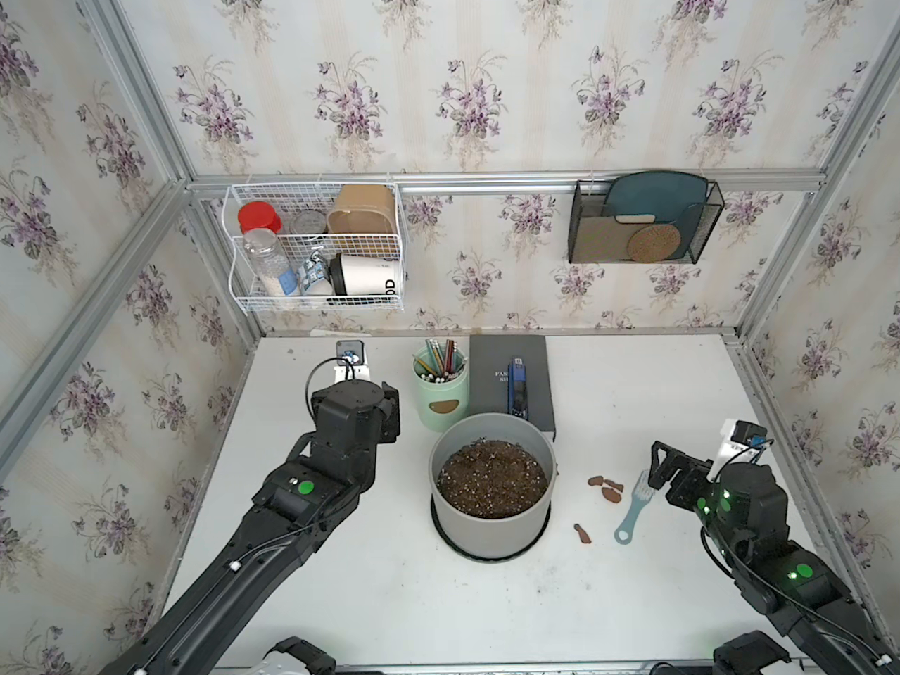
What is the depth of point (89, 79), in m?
0.752
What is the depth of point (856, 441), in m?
0.946
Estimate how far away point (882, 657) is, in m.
0.482
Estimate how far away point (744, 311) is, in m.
1.233
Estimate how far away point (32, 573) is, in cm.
65.6
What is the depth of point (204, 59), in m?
0.820
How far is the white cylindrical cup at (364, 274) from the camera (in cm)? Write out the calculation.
Real size ≈ 13.7 cm
Endpoints: (326, 274), (403, 274)
Apparent size = 403 - 326 = 77 px
Focal length ≈ 510 px
Distance from the camera = focal length × real size / apparent size = 510 × 13.7 / 77 = 90.7 cm
